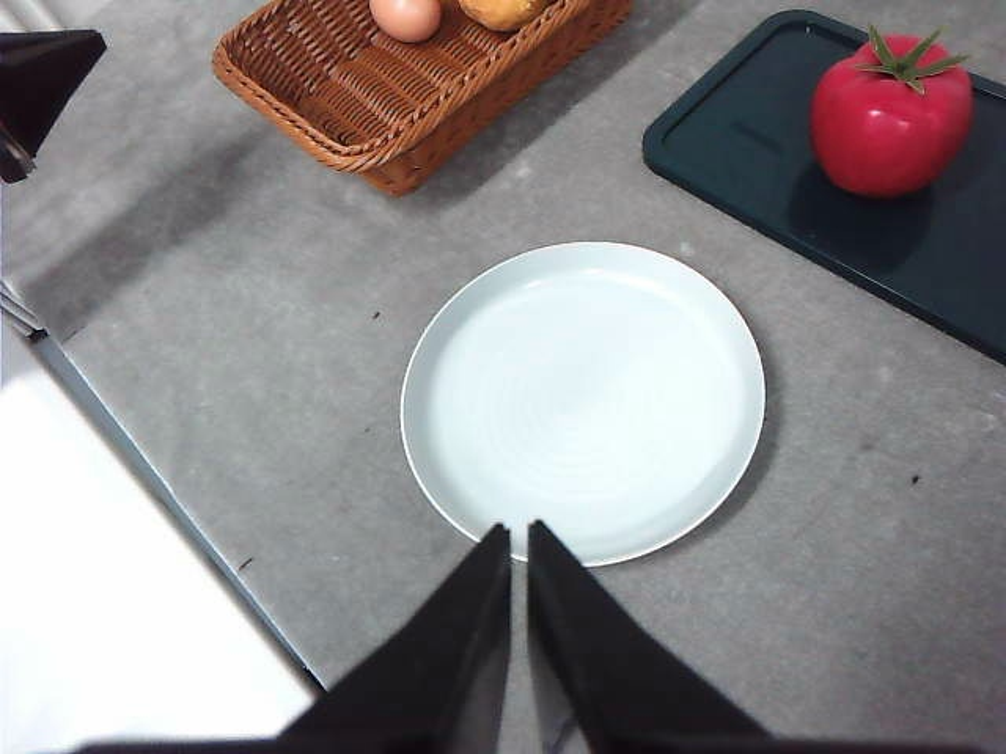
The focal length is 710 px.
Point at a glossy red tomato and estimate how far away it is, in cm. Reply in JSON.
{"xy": [892, 120], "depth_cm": 34.4}
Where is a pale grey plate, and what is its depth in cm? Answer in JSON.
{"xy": [473, 456], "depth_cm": 36.9}
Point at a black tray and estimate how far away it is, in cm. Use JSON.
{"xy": [943, 236], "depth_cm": 37.7}
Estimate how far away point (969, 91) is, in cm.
35.0
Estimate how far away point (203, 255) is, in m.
0.485
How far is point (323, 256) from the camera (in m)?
0.463
